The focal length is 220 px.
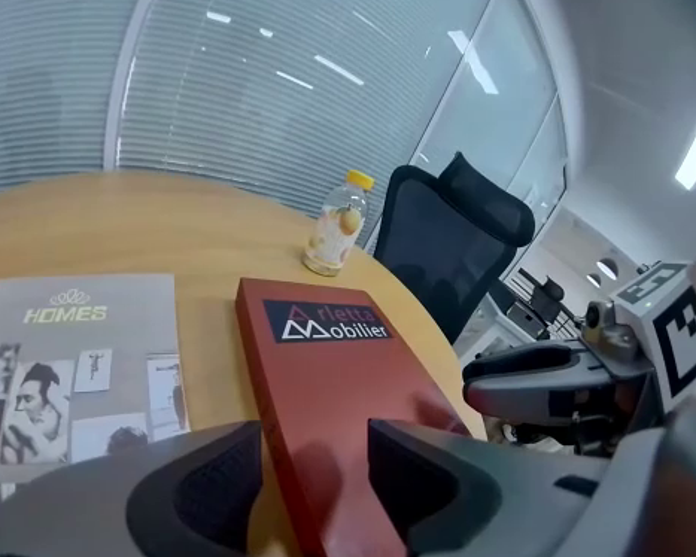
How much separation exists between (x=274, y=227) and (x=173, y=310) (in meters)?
0.366

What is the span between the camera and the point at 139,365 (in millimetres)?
90

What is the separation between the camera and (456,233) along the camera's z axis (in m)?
0.658

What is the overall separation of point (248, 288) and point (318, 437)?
0.145 metres

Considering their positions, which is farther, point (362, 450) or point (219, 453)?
point (362, 450)

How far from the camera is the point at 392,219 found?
0.692 m

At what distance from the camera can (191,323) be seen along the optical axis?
0.572ft

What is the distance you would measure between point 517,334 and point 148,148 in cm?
137.1

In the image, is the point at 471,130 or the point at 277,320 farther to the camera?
the point at 471,130

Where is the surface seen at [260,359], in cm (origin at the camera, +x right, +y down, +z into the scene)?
(-6.1, 5.6, 14.2)

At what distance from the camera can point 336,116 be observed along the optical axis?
28.73 inches

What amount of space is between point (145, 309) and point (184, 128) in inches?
26.84

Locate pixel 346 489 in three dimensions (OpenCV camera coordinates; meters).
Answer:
(0.003, 0.114, 0.092)

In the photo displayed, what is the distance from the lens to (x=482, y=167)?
4.251 feet

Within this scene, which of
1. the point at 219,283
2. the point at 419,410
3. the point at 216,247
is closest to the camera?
the point at 419,410

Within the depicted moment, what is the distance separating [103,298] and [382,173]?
1044mm

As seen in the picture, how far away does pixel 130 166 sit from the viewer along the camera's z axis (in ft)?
1.508

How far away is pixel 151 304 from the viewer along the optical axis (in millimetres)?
127

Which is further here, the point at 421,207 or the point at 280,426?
the point at 421,207

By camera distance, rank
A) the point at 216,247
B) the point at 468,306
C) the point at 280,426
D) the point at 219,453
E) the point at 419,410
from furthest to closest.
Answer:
1. the point at 468,306
2. the point at 216,247
3. the point at 419,410
4. the point at 280,426
5. the point at 219,453

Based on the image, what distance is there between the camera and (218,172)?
0.632 meters

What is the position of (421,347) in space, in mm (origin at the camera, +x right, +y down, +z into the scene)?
(110, 100, 321)

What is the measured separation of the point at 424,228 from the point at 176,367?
27.26 inches
